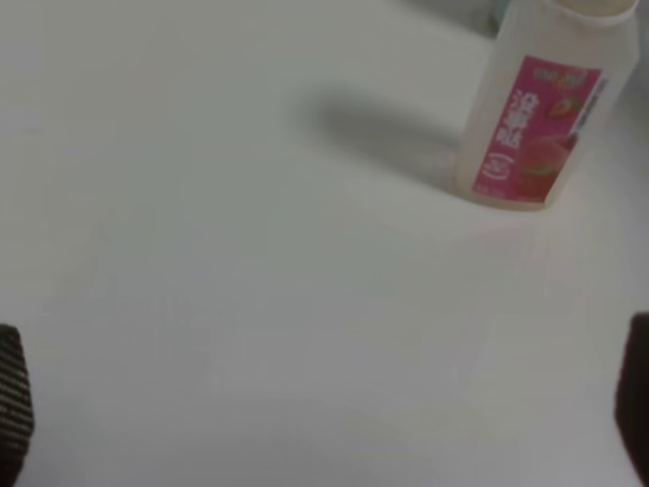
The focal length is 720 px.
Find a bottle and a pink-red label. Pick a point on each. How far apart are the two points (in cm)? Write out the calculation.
Bottle: at (562, 62), depth ≈ 31.6 cm
Pink-red label: at (552, 100), depth ≈ 33.1 cm
Difference across the image ≈ 1.4 cm
Depth difference = 33.1 - 31.6 = 1.5 cm
Straight-line distance = √(difference across the image² + depth difference²) = √(1.4² + 1.5²) = 2.1 cm
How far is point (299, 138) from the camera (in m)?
0.42
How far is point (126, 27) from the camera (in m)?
0.48
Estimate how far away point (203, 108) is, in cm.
43.5
